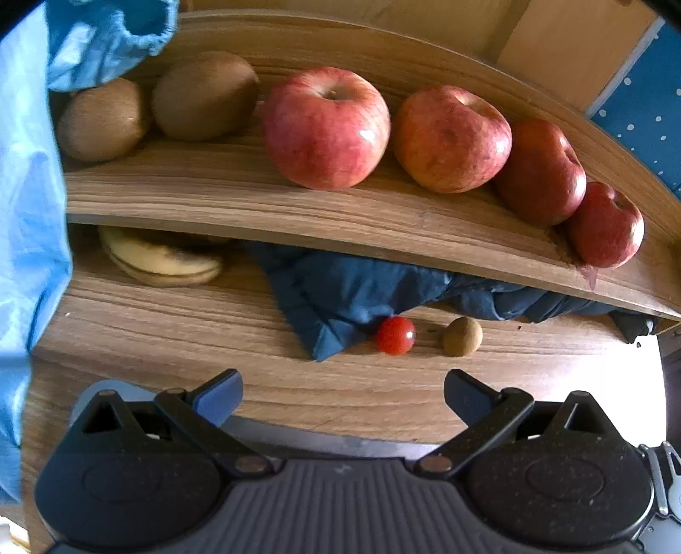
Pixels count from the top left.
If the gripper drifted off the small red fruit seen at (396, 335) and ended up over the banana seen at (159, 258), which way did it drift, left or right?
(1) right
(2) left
(2) left
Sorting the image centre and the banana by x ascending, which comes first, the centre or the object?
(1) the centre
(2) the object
(2) the object
